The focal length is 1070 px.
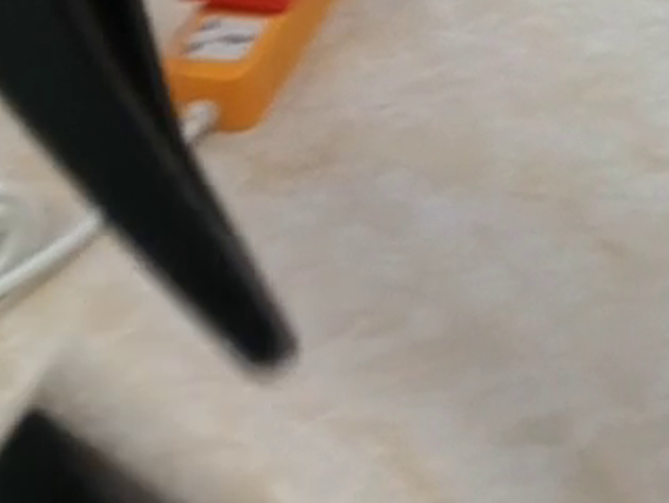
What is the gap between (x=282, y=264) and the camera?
0.45 m

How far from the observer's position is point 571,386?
38.8cm

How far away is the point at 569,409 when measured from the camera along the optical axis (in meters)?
0.38

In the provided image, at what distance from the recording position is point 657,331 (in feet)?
1.32

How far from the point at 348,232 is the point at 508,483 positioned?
5.51 inches

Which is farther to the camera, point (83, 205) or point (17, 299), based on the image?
point (83, 205)

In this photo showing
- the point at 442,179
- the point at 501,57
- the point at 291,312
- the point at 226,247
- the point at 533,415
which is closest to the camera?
the point at 226,247

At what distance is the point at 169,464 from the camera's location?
38.5cm

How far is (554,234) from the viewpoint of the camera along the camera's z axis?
0.44 m

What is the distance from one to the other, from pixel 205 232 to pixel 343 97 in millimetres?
433

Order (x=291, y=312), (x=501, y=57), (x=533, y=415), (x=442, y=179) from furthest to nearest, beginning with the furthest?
(x=501, y=57) > (x=442, y=179) > (x=291, y=312) > (x=533, y=415)

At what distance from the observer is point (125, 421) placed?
400 mm

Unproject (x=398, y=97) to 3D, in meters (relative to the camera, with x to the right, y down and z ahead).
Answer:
(0.031, -0.074, 0.518)

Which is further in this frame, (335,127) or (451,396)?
(335,127)

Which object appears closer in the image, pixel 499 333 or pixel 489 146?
pixel 499 333

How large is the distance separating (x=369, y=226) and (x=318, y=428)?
0.10m

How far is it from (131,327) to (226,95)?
0.421 ft

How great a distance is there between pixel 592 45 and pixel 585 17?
0.03 meters

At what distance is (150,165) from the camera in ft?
0.31

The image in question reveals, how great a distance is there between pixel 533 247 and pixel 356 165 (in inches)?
3.72

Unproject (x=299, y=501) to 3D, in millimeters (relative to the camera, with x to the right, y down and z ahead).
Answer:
(-12, 87, 368)

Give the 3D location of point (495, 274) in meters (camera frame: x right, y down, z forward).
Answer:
(0.065, 0.009, 0.431)

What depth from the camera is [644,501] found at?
0.35 m
